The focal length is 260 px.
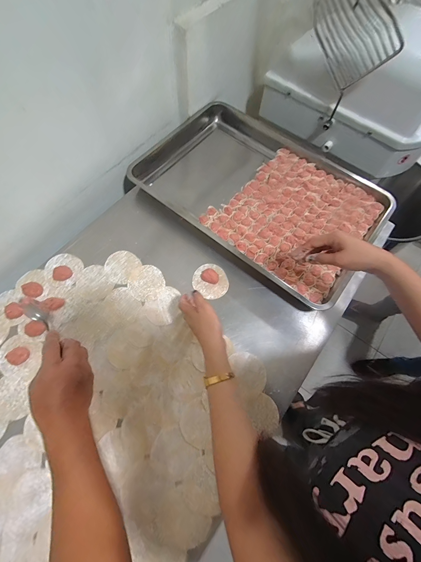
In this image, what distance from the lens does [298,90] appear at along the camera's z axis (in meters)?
0.76

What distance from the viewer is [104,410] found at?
48.2 cm

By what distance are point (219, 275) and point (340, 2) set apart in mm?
656

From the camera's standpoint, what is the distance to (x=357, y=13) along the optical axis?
56.4 cm

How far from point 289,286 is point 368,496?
1.332 ft

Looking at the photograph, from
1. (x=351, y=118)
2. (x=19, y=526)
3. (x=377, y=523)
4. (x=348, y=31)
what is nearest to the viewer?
(x=377, y=523)

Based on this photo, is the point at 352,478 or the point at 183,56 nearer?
the point at 352,478

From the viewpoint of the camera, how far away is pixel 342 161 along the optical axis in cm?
83.8

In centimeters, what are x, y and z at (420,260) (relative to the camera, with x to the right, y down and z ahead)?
(120.9, -11.9, 149.0)

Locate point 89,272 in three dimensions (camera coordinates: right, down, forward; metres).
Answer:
(-0.277, -0.018, 0.590)

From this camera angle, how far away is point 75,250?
605mm

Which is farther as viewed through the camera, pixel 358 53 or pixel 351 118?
pixel 351 118

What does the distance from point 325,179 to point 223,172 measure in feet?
0.96

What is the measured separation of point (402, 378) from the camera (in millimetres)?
1203

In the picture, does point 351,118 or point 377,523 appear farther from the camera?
point 351,118

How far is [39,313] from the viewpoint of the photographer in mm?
435

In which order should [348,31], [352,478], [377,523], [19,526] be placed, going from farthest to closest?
[348,31], [19,526], [352,478], [377,523]

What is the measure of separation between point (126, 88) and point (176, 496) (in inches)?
33.43

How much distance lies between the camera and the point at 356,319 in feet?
4.53

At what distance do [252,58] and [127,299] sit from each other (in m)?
0.81

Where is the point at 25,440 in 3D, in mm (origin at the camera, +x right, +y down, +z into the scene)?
(-331, 284, 462)

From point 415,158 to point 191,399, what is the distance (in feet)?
2.94

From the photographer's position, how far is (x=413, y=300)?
37.7cm
